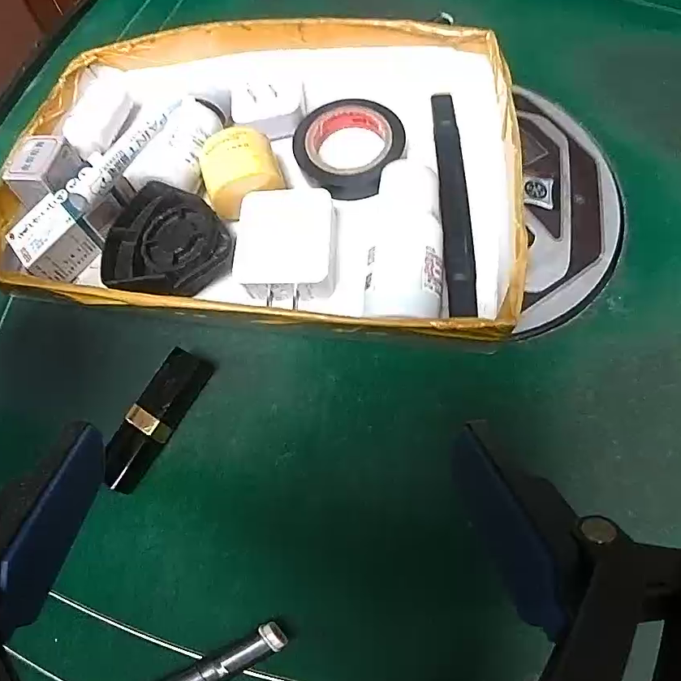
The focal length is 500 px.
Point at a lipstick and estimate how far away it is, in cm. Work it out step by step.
Pixel: (161, 415)
Edge pixels: (131, 406), (173, 433)
Size in pixels = √((173 - 131)² + (433 - 406)²) = 50 px
Physical size ≈ 2.3 cm
Distance from the camera = focal length × physical size / size in pixels = 500 × 2.3 / 50 = 23.0 cm
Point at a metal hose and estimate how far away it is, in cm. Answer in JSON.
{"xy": [192, 675], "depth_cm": 15.7}
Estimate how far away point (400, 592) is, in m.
0.17
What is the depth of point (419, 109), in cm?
27.2
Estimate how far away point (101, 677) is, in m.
0.17
